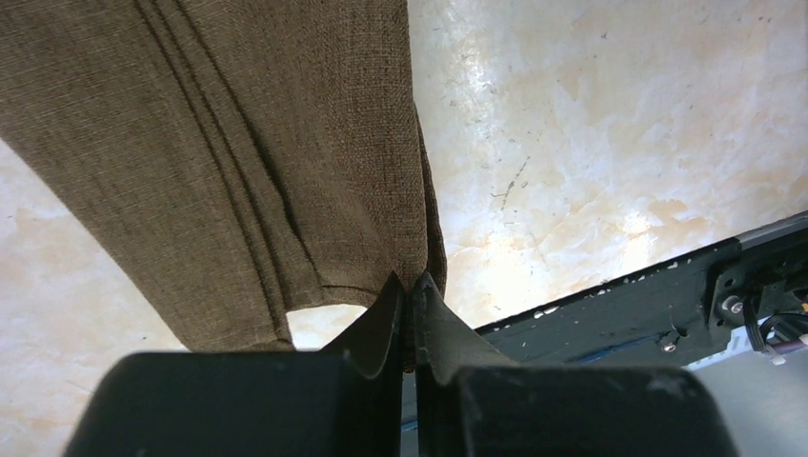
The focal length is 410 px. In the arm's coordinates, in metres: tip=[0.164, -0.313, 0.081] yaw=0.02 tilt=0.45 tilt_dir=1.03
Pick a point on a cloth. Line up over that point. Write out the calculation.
Cloth: at (209, 118)
Spot straight below the gripper: (377, 203)
Error right in the picture: about -0.069 m
Error up in the picture: about 0.047 m
Picture right, in the arm's axes = (cos(yaw), sin(yaw)) = (cos(0.02), sin(0.02)) = (1.000, 0.020)
Picture up, in the arm's axes = (-sin(yaw), cos(yaw)) = (-0.020, 1.000)
Move = error right * picture right + error up * picture up = -0.069 * (1.000, 0.020) + 0.047 * (-0.020, 1.000) = (-0.070, 0.046) m
Target = tip + move = (0.164, -0.313) + (-0.070, 0.046) = (0.094, -0.267) m
Length of the move = sqrt((-0.070)^2 + 0.046^2) = 0.084 m
Already lined up (within 0.02 m)? 0.084 >= 0.02, so no
